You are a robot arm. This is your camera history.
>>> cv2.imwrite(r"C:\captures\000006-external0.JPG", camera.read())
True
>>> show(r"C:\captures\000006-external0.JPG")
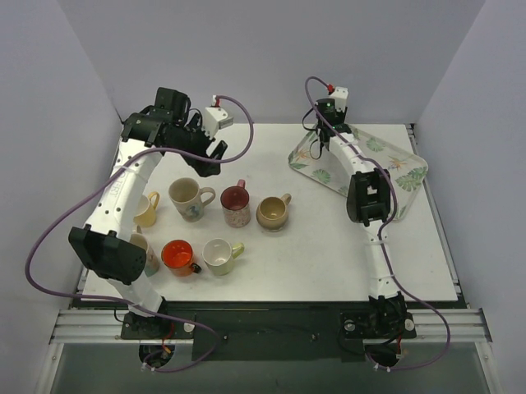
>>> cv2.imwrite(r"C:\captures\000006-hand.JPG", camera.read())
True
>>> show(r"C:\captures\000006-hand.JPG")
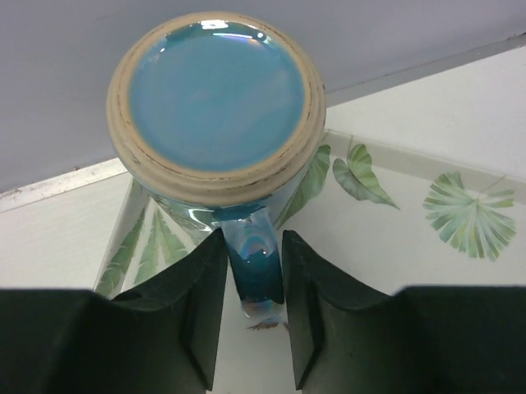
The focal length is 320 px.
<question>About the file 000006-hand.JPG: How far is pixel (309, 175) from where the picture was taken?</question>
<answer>22.9 cm</answer>
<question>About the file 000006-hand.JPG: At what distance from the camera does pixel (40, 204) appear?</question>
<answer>21.0 cm</answer>
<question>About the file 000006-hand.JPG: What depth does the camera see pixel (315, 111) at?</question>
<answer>12.0 cm</answer>
